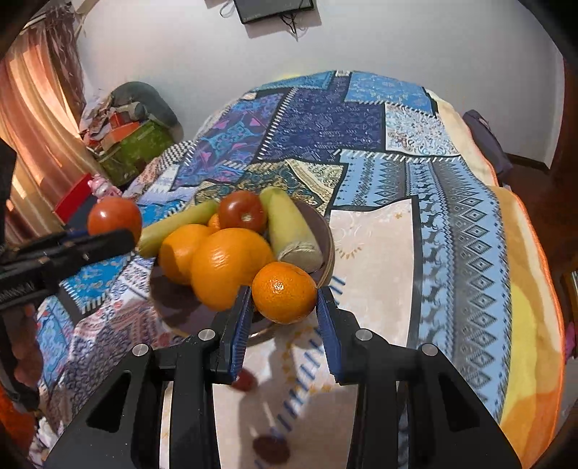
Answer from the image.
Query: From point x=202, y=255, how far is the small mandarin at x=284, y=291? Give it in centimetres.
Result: About 7.6 centimetres
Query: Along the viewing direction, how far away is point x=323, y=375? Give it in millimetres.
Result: About 130 millimetres
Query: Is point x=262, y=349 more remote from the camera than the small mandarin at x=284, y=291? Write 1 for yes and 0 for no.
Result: 1
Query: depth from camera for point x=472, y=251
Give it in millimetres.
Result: About 127 millimetres
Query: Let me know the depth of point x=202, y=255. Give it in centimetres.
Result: About 15.3 centimetres
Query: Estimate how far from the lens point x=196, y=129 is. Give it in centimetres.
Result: About 141.8 centimetres
